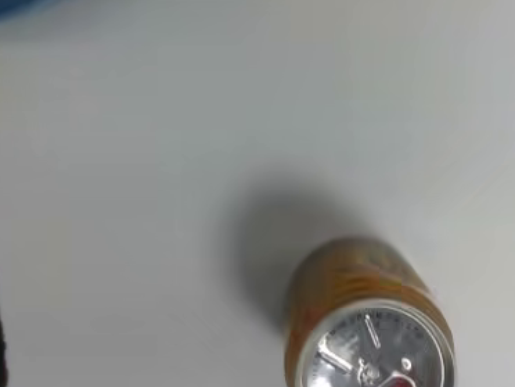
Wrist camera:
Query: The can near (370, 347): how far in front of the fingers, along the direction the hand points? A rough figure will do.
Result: ~6 inches
